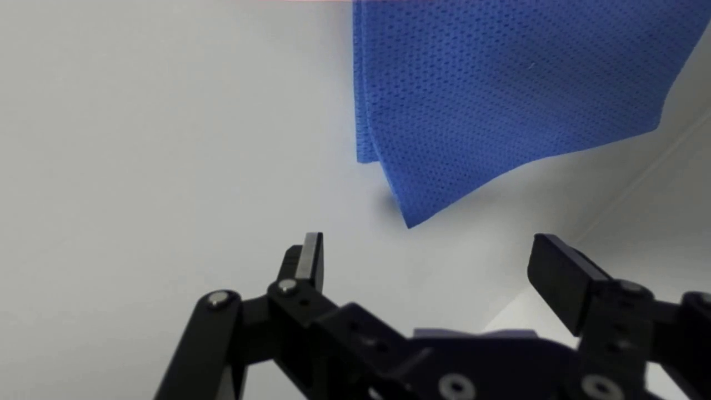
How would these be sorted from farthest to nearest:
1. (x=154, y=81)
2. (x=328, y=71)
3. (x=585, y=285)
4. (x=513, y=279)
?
(x=513, y=279) > (x=328, y=71) > (x=154, y=81) > (x=585, y=285)

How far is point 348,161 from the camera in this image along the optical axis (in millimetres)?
211

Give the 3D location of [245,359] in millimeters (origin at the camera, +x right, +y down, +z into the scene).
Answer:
(-30, 43, 111)

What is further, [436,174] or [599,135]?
[599,135]

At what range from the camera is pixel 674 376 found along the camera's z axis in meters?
0.120

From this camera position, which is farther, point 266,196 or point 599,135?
point 599,135

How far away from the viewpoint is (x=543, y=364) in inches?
3.64

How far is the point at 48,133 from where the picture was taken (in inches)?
6.11

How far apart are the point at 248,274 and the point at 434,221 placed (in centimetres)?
11.9

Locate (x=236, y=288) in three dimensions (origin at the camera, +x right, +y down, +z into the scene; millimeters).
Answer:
(-70, 50, 236)

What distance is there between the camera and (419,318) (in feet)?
1.059

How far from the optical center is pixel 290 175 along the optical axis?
0.668 feet

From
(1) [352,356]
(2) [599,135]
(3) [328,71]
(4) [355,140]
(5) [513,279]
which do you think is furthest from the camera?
(5) [513,279]

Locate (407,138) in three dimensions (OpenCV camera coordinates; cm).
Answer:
(2.5, -3.1, 19.9)

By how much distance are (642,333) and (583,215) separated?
0.244 metres

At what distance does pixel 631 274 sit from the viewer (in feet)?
0.969

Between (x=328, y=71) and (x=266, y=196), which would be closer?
(x=328, y=71)

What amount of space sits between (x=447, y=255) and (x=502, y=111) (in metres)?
0.115

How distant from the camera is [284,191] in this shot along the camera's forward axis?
208 mm

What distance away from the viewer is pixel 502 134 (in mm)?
222

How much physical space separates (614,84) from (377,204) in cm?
14.5

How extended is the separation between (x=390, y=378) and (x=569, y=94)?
199 mm

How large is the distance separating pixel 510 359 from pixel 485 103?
141mm
